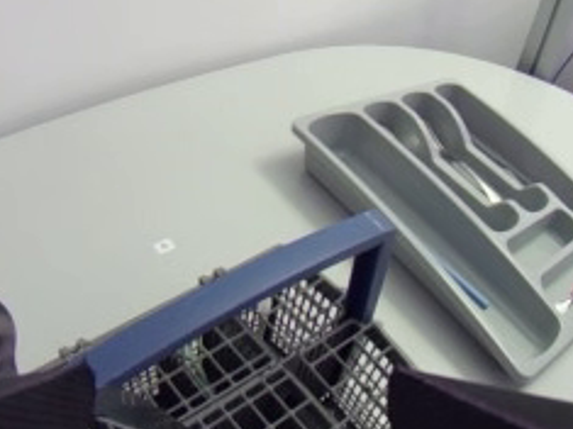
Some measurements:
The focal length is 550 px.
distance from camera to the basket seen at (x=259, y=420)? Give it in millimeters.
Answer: Around 286 mm.
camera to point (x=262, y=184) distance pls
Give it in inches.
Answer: Around 23.9 in.
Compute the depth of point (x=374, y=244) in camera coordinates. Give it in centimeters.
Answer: Around 27.4 cm.
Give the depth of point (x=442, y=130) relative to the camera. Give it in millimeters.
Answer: Around 692 mm.
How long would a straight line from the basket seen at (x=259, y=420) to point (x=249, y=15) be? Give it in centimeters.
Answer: Around 62.6 cm.
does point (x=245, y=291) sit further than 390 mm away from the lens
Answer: No.
